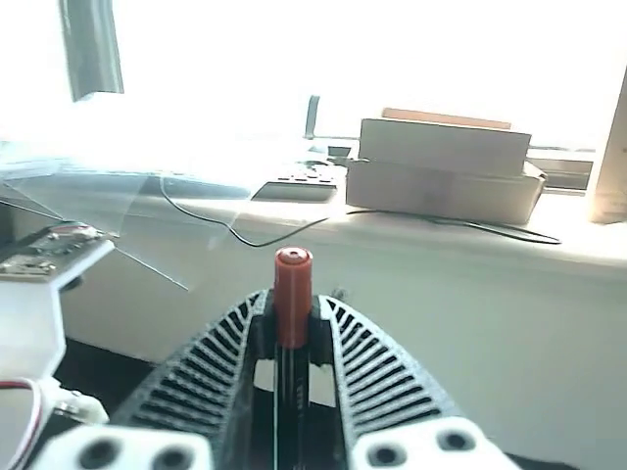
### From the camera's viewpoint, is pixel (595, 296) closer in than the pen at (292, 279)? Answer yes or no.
No.

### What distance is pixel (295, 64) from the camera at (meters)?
Approx. 0.843m.

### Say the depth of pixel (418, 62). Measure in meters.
Approx. 0.787m.

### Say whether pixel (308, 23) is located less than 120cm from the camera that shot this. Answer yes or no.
Yes.

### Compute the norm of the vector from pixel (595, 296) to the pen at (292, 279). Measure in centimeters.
Approx. 37.0cm.

